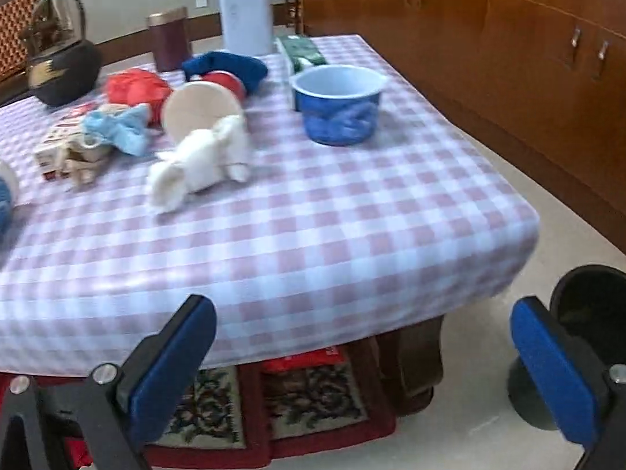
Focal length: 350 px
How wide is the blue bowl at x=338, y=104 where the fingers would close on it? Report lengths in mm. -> 74 mm
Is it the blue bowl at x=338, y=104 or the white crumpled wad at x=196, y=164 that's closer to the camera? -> The white crumpled wad
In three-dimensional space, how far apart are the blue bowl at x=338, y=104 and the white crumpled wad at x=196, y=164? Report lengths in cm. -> 12.1 cm
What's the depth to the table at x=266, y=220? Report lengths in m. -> 0.235 m
